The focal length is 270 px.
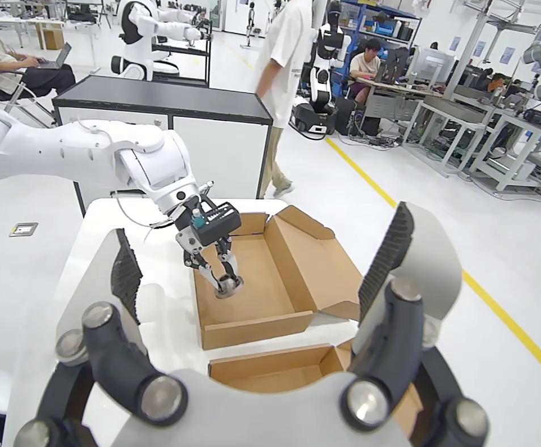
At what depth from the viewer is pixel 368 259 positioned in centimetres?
184.9

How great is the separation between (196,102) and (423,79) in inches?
163.47

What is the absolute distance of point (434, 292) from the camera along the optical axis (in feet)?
0.26

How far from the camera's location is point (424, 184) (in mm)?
3025

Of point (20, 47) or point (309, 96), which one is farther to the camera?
point (20, 47)

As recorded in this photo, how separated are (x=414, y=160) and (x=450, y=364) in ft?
9.54

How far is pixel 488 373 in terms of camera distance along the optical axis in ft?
4.43

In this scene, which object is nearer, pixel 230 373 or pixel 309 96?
pixel 230 373

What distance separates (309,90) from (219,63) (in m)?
2.32

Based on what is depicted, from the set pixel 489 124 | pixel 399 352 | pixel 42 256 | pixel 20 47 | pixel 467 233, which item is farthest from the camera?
pixel 20 47

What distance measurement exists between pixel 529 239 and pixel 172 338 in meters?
3.35

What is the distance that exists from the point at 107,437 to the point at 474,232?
2921 millimetres

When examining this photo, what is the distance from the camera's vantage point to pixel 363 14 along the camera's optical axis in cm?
343.0

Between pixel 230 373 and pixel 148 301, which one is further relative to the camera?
pixel 148 301

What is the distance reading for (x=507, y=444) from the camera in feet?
3.58

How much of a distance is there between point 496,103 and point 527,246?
2213 millimetres

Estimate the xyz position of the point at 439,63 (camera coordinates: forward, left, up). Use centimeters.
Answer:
(375.6, -242.4, 229.8)

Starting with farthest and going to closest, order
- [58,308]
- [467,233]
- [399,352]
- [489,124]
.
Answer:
[489,124], [467,233], [58,308], [399,352]

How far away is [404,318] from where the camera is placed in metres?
0.07

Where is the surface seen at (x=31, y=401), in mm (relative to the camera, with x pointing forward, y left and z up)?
(382, 352, -263)

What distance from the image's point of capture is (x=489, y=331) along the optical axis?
5.157 ft

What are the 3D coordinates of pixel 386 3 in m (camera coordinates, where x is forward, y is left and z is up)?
(3.493, -1.554, 2.981)

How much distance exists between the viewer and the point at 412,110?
3.96 m
